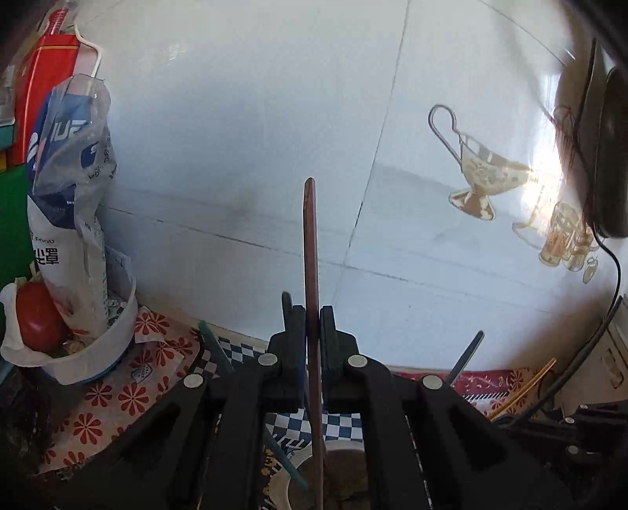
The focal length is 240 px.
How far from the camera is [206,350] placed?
0.930 feet

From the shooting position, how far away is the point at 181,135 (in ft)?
0.576

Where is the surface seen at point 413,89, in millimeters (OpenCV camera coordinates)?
(75, -124, 141)

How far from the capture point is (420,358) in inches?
10.47

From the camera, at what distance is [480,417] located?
46 mm

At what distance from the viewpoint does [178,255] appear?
0.773 feet

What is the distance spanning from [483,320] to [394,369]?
0.128 m

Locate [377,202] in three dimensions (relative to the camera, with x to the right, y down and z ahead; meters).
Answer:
(0.051, -0.041, 0.187)

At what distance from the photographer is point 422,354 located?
263 millimetres

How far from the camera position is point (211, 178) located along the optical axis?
7.60 inches

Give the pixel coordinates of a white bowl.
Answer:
[90, 357]

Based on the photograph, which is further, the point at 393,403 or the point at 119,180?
the point at 119,180

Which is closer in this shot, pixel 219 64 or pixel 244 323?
pixel 219 64

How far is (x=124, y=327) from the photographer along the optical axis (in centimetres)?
18.4

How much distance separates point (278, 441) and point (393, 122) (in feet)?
1.062

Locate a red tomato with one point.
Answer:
(37, 314)

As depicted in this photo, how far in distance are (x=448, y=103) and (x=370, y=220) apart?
120 mm

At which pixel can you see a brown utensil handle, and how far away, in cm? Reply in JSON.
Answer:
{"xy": [310, 243], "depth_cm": 12.9}

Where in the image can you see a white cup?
[305,466]

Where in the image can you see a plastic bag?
[75,196]

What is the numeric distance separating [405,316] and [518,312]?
16.6 centimetres

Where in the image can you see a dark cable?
(577,360)

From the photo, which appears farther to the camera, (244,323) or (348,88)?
(244,323)
